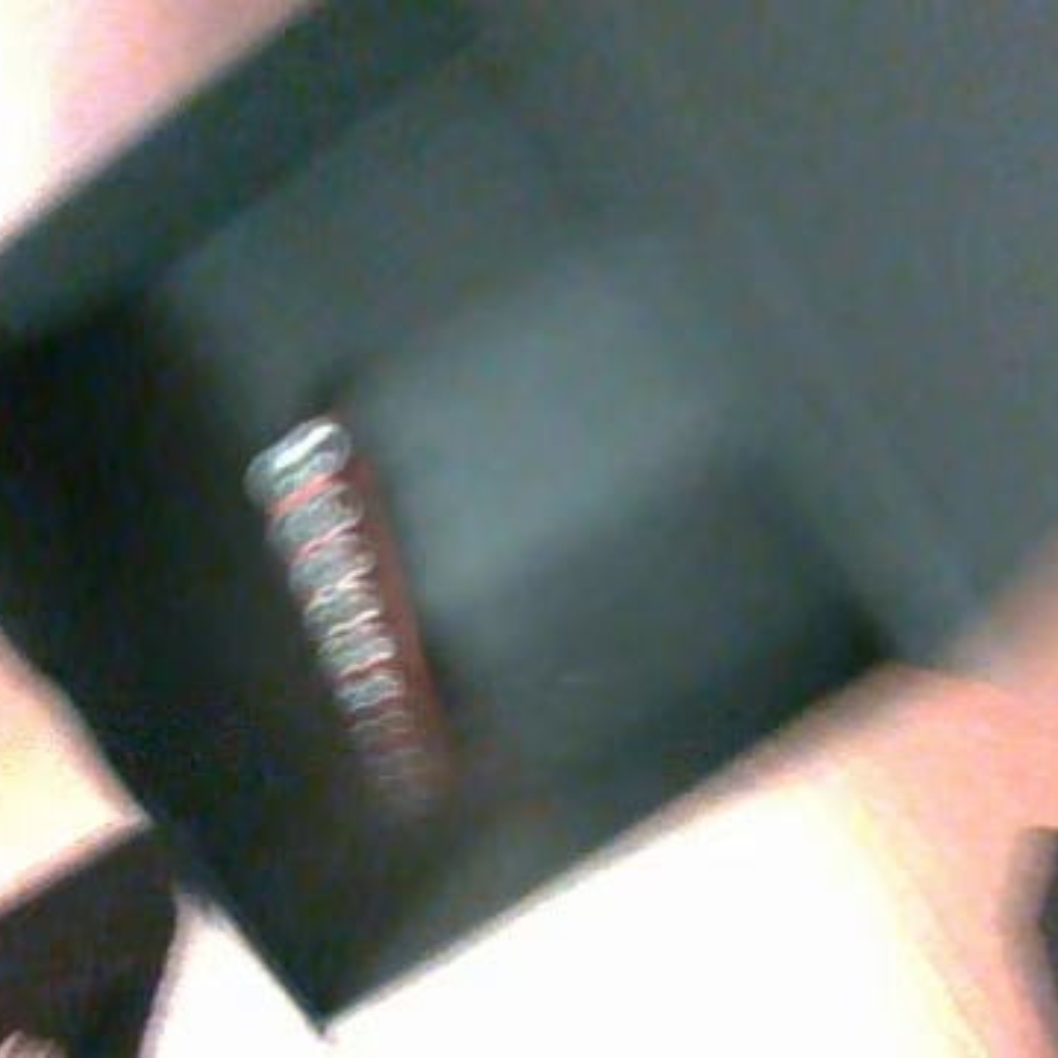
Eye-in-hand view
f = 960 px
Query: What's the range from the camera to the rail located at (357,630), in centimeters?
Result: 27.0 centimeters.
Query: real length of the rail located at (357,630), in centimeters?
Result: 12.2 centimeters.
